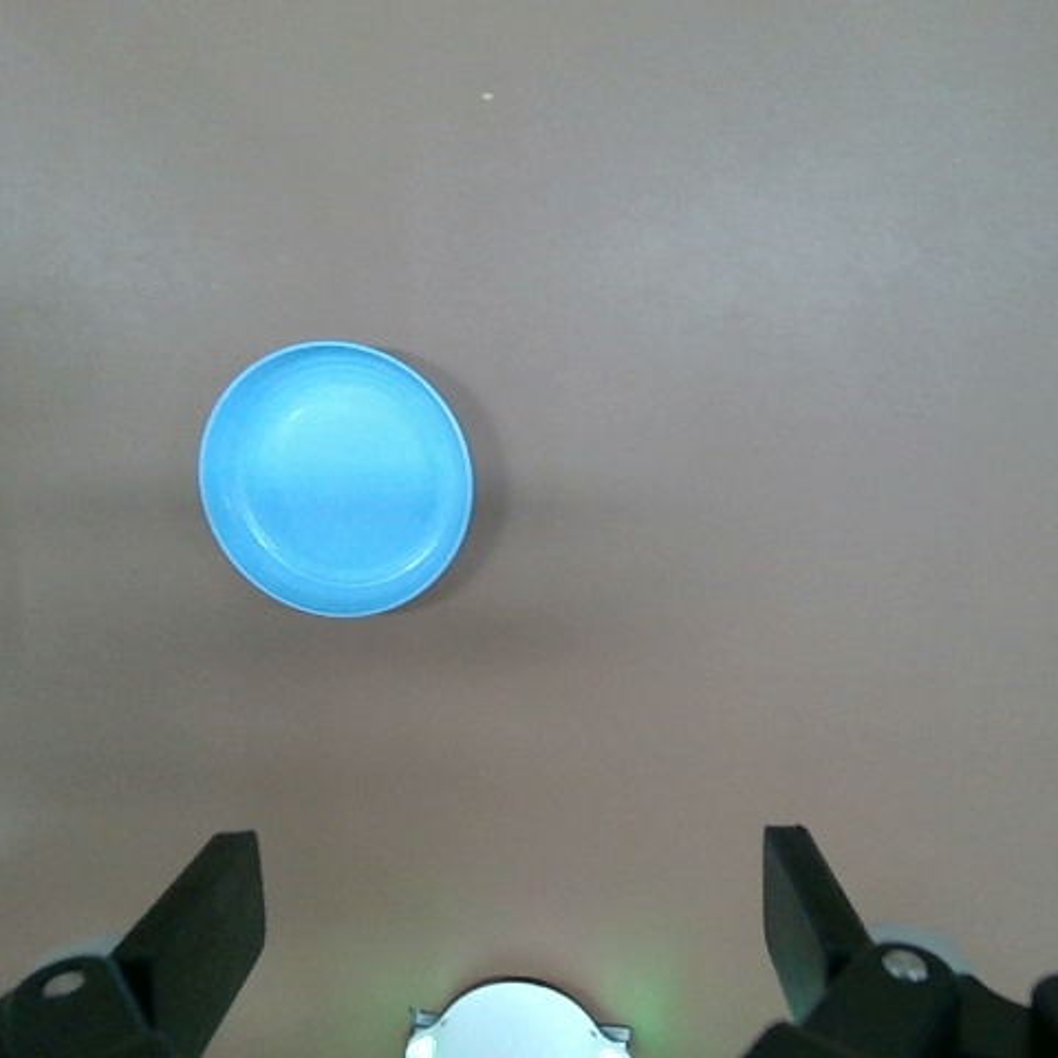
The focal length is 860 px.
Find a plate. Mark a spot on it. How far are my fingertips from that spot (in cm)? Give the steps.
Where the fingertips would meet: pixel (513, 843), depth ≈ 16.4 cm
Plate: pixel (336, 461), depth ≈ 61.6 cm
Ahead = object depth - fingertip depth = 61.6 - 16.4 = 45.2 cm
Right of the fingertips ≈ -15.8 cm
Down from the fingertips ≈ -11.1 cm
Total distance = sqrt(ahead^2 + right^2 + down^2) = sqrt(45.2^2 + (-15.8)^2 + (-11.1)^2) = 49.2 cm
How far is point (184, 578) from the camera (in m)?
0.647
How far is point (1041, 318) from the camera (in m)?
0.571
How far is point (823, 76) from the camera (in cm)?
55.0
